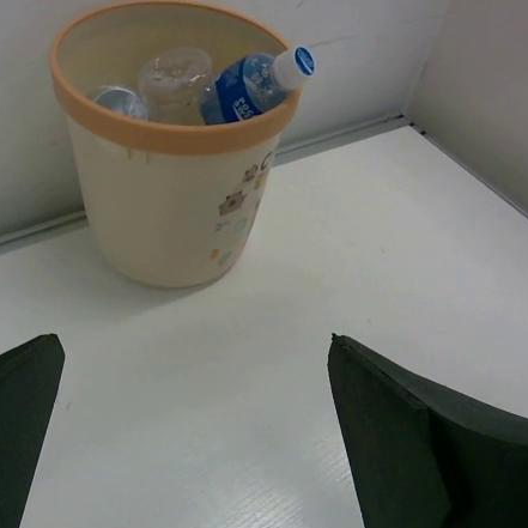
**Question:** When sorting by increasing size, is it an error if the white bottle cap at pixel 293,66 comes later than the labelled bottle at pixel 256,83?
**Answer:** yes

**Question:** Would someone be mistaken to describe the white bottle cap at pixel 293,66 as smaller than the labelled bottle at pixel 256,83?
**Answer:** no

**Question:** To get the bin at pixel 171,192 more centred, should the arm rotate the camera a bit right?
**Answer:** no

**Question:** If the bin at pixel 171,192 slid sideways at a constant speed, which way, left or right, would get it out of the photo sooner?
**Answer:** left

